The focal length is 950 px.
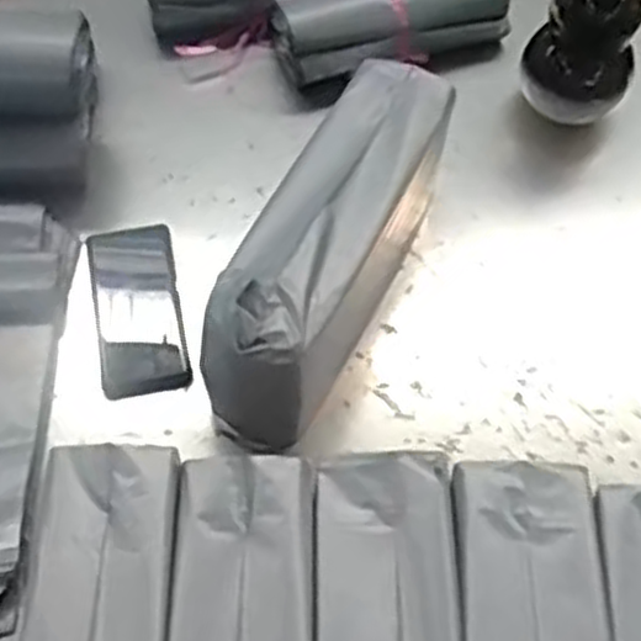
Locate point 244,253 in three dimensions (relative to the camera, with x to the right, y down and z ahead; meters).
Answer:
(-0.057, -0.050, 0.707)

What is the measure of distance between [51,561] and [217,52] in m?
0.62

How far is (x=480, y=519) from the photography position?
1.996 ft

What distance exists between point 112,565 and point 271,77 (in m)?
0.59

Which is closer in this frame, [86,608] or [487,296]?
[86,608]

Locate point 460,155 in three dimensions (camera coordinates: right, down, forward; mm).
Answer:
(137, -162, 946)

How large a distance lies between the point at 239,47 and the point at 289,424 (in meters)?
0.49

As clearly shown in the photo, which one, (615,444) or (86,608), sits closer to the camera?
(86,608)

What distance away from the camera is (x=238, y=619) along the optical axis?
56.6cm

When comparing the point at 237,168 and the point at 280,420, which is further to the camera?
the point at 237,168

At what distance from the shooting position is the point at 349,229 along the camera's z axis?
734 mm

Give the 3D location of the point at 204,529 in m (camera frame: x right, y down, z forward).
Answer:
(-0.074, 0.133, 0.600)

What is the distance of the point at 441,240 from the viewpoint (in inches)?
35.65

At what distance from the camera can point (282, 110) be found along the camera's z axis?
98.2 cm

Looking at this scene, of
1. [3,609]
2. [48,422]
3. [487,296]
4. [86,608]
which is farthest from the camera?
[487,296]

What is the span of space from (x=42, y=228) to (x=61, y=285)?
0.07 metres

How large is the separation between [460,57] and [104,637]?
72.2cm

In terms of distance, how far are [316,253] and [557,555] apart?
27.3 centimetres

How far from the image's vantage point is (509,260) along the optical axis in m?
0.90

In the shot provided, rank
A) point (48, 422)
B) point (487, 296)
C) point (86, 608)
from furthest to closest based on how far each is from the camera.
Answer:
point (487, 296) > point (48, 422) > point (86, 608)

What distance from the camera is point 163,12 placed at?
1.02 metres

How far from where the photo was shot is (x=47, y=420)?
30.64 inches

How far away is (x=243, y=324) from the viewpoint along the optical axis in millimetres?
656
